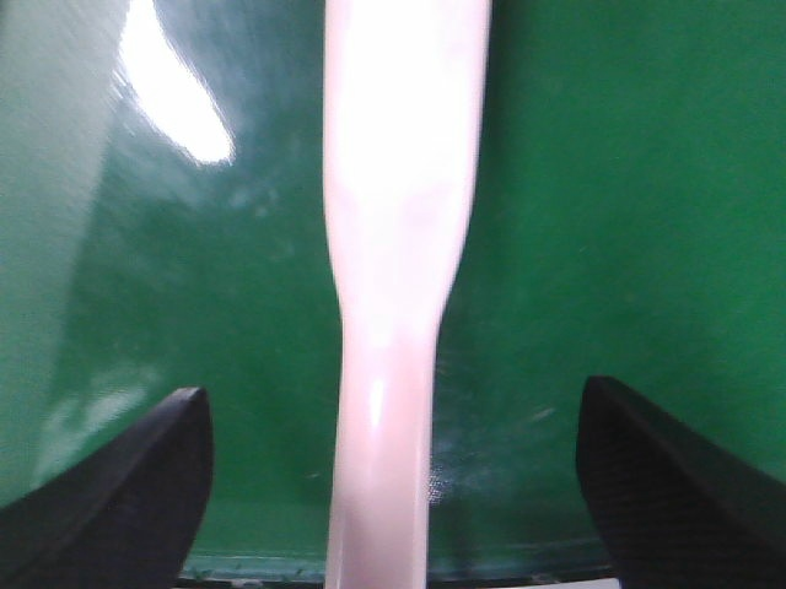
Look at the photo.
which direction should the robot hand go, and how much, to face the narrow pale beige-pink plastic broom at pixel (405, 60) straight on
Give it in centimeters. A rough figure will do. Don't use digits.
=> right by zero centimetres and up by seven centimetres
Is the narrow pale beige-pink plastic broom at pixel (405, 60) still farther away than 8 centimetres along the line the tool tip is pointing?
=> nope
